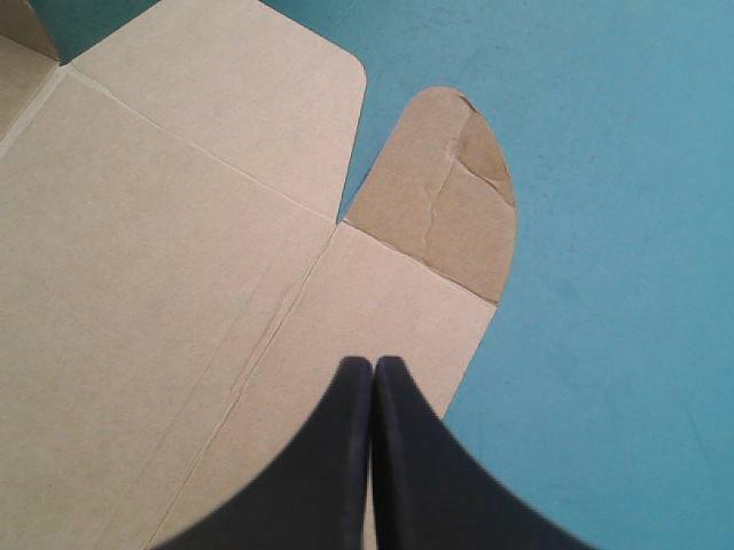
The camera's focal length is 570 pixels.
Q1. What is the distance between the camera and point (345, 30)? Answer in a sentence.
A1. Relative to the camera, point (345, 30) sits at a depth of 351 millimeters.

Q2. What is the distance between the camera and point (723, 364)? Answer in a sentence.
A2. Relative to the camera, point (723, 364) sits at a depth of 305 millimeters.

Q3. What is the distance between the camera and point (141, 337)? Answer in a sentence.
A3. Relative to the camera, point (141, 337) sits at a depth of 299 millimeters.

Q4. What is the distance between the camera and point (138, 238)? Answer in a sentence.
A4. Relative to the camera, point (138, 238) sits at a depth of 312 millimeters.

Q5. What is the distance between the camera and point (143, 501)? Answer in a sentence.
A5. Relative to the camera, point (143, 501) sits at a depth of 279 millimeters.

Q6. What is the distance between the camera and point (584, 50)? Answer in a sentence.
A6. Relative to the camera, point (584, 50) sits at a depth of 351 millimeters.

